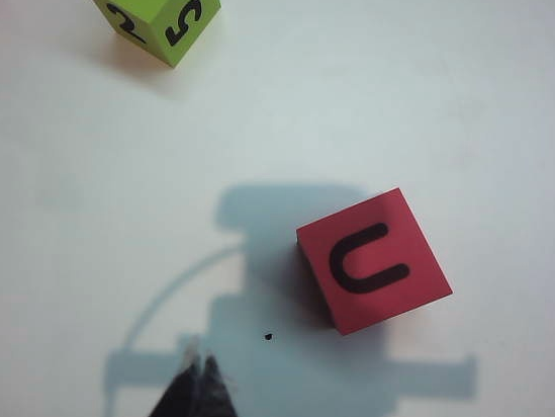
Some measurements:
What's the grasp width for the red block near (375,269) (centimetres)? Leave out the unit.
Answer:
5.0
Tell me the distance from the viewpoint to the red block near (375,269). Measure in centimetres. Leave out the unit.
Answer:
19.9
